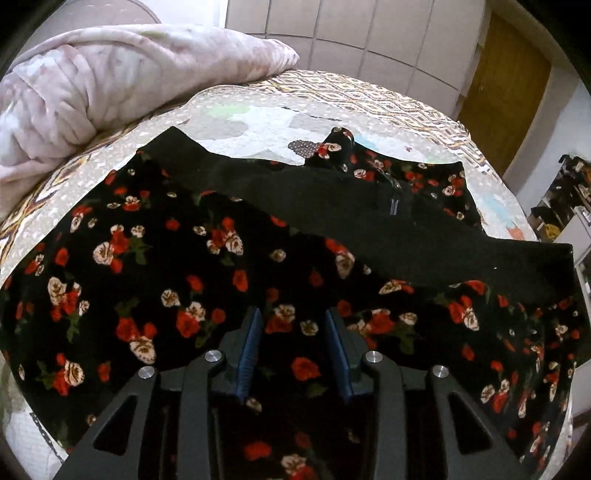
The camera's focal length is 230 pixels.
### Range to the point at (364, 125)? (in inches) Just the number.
15.4

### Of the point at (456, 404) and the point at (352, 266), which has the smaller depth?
point at (456, 404)

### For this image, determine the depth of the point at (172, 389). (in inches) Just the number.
2.3

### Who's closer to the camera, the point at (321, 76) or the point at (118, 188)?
point at (118, 188)

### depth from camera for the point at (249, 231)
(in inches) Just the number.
5.4

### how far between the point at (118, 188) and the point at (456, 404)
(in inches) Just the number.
9.1

